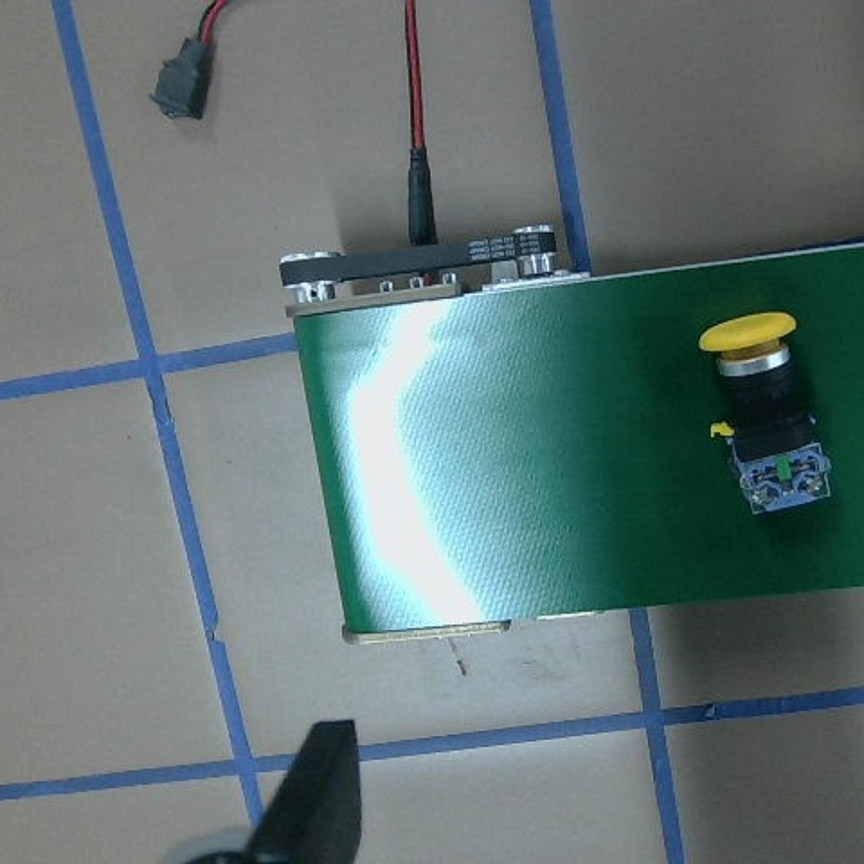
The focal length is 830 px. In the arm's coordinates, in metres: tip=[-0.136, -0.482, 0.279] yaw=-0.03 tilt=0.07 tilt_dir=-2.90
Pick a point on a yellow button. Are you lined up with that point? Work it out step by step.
Yellow button: at (738, 333)
Spot straight below the gripper: (604, 499)
Offset right in the image ≈ 0.058 m
Offset up in the image ≈ 0.073 m
Image right, in the arm's axes = (cos(yaw), sin(yaw)) = (cos(-0.03), sin(-0.03)) = (1.000, -0.030)
Image up, in the arm's axes = (-sin(yaw), cos(yaw)) = (0.030, 1.000)
Move = offset right × image right + offset up × image up = 0.058 × (1.000, -0.030) + 0.073 × (0.030, 1.000) = (0.060, 0.071) m
New position = tip + move = (-0.136, -0.482) + (0.060, 0.071) = (-0.076, -0.411) m
Length of the move = √(0.060² + 0.071²) = 0.093 m
Lined up (within 0.02 m)? 0.093 ≥ 0.02, so no
